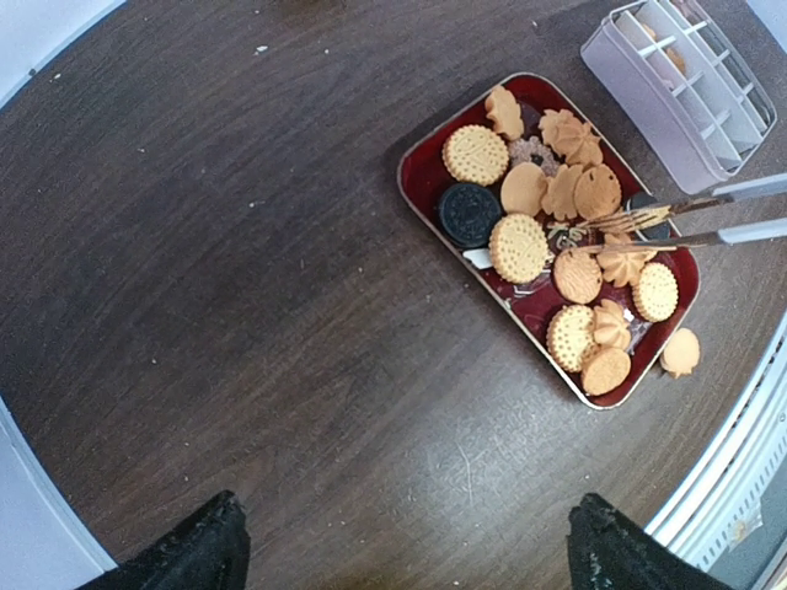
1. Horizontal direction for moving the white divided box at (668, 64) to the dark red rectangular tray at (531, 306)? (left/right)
left
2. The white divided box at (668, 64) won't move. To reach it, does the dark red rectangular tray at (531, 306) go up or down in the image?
up
